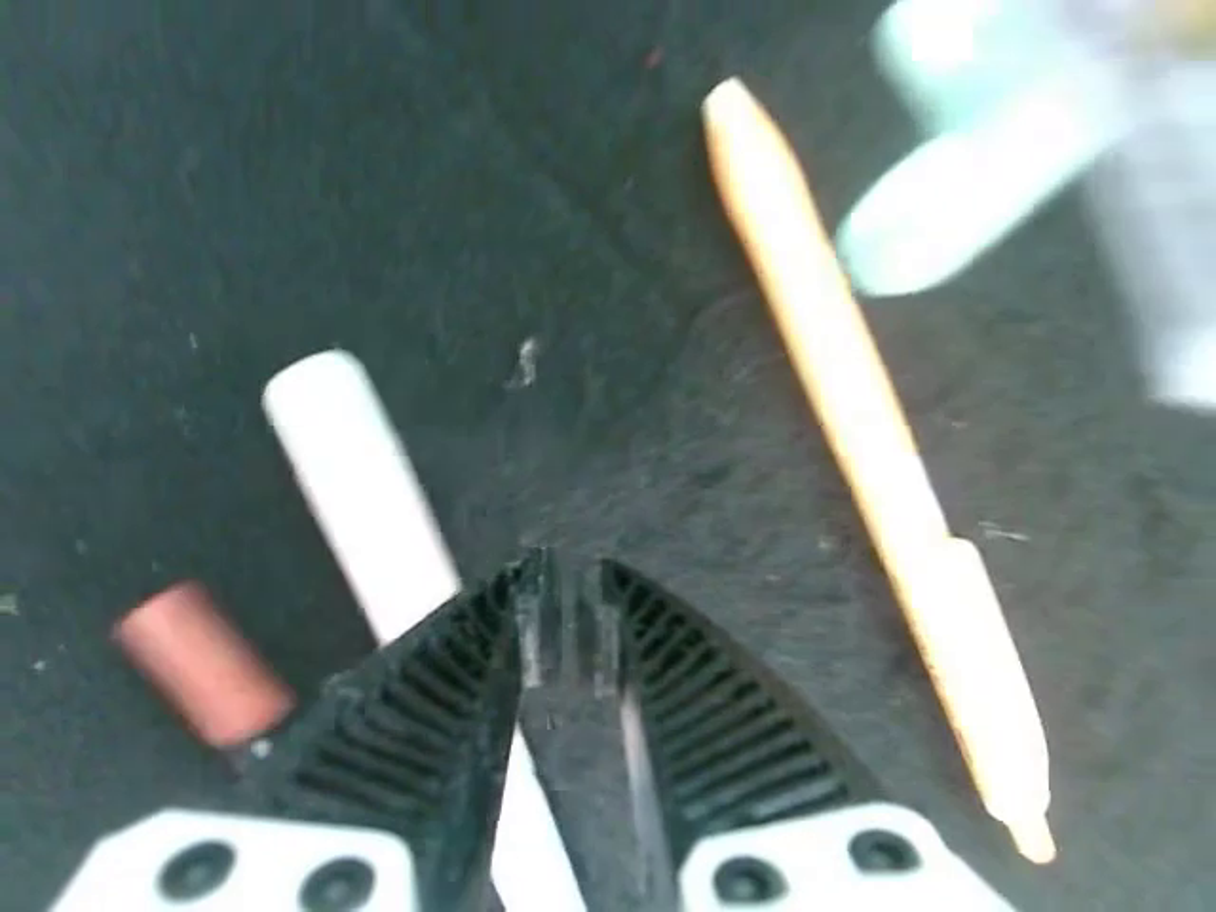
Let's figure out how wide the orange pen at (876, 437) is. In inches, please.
0.6 inches

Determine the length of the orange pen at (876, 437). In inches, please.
6.4 inches

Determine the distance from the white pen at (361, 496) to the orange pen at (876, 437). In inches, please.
3.7 inches

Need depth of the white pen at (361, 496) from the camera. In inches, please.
6.0 inches

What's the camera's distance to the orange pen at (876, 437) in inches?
6.2 inches

